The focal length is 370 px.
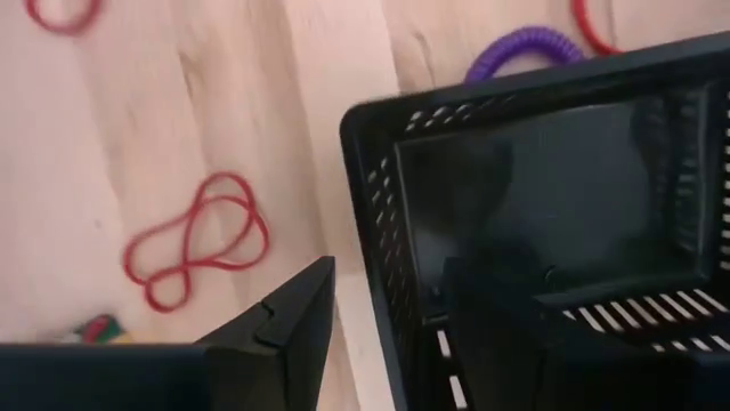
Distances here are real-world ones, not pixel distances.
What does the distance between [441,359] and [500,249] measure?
0.178 ft

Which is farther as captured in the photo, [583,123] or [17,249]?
[17,249]

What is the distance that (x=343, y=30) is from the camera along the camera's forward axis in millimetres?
157

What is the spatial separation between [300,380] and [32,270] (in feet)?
0.59

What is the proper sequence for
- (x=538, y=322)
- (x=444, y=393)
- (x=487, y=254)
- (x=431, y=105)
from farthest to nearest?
(x=487, y=254) → (x=444, y=393) → (x=431, y=105) → (x=538, y=322)

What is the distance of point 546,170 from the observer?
0.16 metres

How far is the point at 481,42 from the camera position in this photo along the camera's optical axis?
0.15 meters

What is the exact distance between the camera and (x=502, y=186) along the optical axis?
6.33 inches

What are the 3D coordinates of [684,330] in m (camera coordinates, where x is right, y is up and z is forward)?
(0.130, -0.049, 0.147)

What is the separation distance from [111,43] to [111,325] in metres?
0.13

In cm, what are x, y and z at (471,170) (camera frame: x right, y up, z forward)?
(4.8, 1.6, 16.0)

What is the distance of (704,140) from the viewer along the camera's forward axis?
15.5cm

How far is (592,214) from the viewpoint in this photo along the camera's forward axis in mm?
162

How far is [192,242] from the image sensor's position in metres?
0.17

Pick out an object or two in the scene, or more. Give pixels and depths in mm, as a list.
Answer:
- purple coil (519, 51): 153 mm

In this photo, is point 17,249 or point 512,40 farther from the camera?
point 17,249

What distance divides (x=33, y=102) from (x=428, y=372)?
212mm

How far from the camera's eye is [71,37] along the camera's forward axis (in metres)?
0.16
